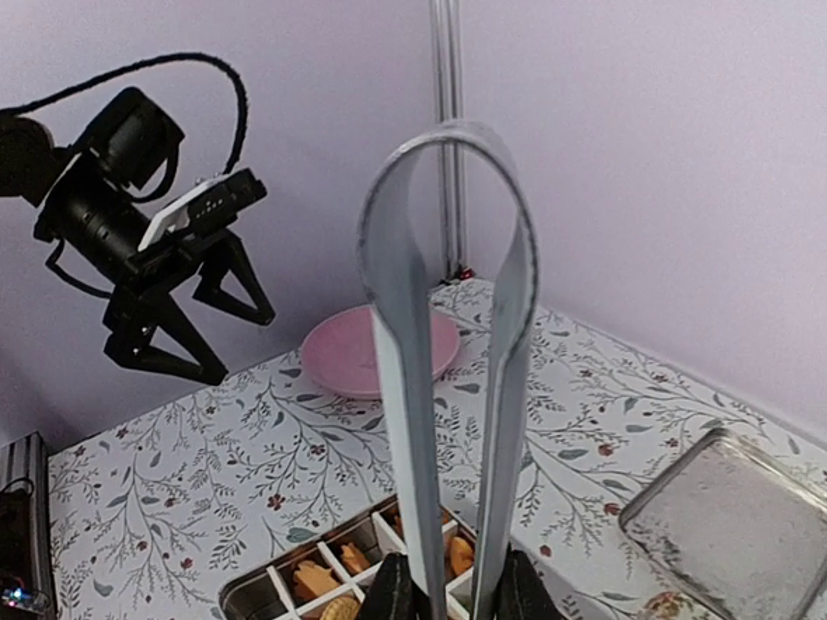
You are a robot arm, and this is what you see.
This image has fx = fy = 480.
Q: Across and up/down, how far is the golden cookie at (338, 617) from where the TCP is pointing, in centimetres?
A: Slide 7.2 cm left and 19.1 cm down.
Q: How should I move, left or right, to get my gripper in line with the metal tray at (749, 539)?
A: Confirmed: right.
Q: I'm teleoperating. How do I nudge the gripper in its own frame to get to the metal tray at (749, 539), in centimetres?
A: Move 26.0 cm right, 22.2 cm down and 15.8 cm forward.
